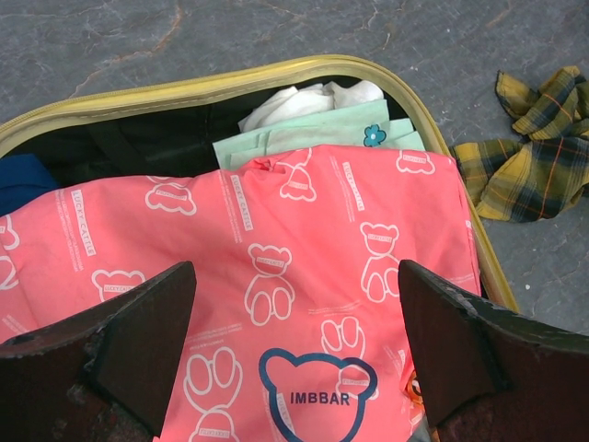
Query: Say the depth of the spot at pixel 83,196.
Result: ~0.222 m
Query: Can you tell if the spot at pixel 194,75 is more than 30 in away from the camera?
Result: no
